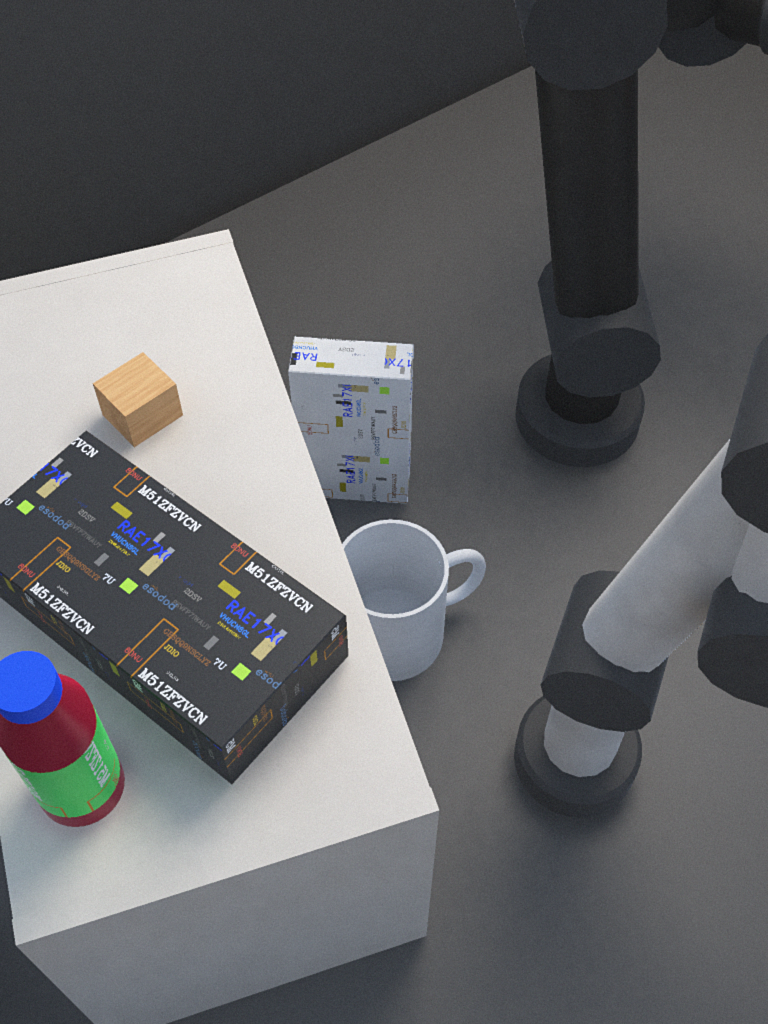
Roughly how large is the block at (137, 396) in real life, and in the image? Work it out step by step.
True span ~ 4.7 cm
Edge pixels: (118, 367), (159, 430)
Span in the image = sqrt((159 - 118)**2 + (430 - 367)**2) = 75 px
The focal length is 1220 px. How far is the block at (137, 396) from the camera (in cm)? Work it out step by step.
Distance from the camera = focal length * true span / span in the image = 1220 * 4.7 / 75 = 76.5 cm
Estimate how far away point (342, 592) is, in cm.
71.2
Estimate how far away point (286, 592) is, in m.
0.655
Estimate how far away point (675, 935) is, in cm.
84.9
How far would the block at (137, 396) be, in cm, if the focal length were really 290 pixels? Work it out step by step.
Distance from the camera = focal length * true span / span in the image = 290 * 4.7 / 75 = 18.2 cm
